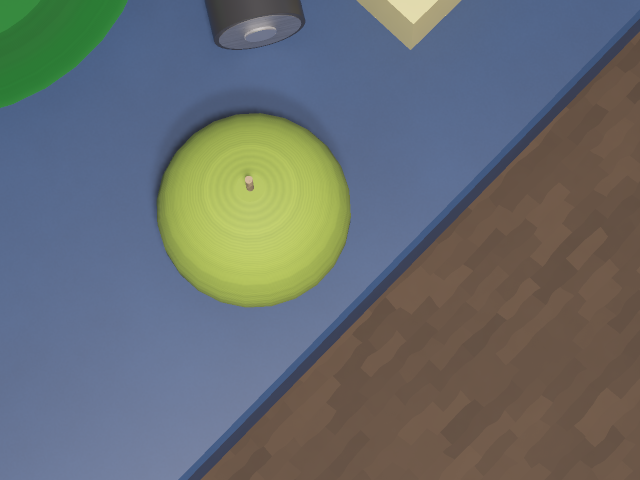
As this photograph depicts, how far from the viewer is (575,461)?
5.152 feet

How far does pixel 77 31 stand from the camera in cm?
69.1

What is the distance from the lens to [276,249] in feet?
2.079

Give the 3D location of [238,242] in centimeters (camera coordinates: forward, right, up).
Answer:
(63.2, -2.6, -0.1)

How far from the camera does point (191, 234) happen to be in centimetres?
63.8

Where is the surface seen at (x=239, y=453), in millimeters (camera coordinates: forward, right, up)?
(1574, -64, -171)

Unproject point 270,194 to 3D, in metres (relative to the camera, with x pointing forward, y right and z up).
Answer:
(0.632, -0.016, 0.015)

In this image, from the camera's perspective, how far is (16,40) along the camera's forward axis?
700mm

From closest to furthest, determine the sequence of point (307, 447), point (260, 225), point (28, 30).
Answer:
point (260, 225)
point (28, 30)
point (307, 447)

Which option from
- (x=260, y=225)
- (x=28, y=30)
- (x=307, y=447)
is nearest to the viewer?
(x=260, y=225)

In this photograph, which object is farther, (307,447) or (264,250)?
(307,447)

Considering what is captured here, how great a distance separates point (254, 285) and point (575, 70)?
149 mm

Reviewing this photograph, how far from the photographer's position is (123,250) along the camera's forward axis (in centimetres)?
69.0

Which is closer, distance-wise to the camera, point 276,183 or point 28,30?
point 276,183

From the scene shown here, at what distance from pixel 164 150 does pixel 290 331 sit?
7.9 cm

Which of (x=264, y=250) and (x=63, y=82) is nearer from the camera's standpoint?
(x=264, y=250)

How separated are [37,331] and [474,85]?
0.177m

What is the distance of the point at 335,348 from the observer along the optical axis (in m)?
1.593

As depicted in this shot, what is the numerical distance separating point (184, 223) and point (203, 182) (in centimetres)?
1.5

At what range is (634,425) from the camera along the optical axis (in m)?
1.576

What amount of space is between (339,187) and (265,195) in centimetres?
2.9

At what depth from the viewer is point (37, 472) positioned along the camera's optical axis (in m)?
0.672

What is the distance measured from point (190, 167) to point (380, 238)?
84mm
